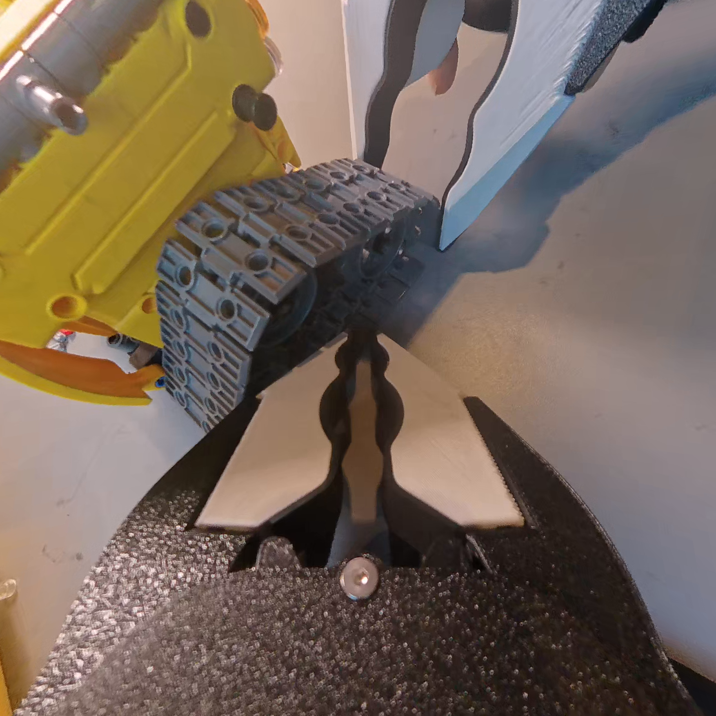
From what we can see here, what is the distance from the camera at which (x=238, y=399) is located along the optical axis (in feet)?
0.330

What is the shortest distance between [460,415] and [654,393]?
0.094 meters

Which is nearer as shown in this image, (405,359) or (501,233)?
(405,359)

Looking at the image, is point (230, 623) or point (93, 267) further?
point (93, 267)

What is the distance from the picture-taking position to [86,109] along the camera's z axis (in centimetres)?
6.4

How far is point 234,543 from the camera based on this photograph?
0.060m

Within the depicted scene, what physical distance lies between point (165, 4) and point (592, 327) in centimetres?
16.1

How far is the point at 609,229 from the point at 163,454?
233mm

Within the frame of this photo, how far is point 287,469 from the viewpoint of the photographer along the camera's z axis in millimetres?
74

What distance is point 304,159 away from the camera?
19.3 centimetres

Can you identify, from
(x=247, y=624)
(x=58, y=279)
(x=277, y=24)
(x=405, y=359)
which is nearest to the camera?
(x=247, y=624)

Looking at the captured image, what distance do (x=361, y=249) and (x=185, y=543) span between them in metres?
0.098

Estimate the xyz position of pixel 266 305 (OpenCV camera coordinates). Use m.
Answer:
(-0.023, -0.013, 0.085)

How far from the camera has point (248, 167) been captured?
0.325ft

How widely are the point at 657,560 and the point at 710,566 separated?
0.016 meters

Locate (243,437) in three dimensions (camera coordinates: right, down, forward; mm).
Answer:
(-29, 20, 83)

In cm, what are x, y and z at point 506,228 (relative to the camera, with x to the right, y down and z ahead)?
(7.0, -6.1, 15.6)

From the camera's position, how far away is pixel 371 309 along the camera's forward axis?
0.150 metres

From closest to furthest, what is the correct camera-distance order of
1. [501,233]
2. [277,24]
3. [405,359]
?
[405,359]
[501,233]
[277,24]

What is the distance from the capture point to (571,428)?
0.418 feet

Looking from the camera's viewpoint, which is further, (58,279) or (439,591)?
(58,279)

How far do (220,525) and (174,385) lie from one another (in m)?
0.073

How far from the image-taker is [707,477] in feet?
0.371
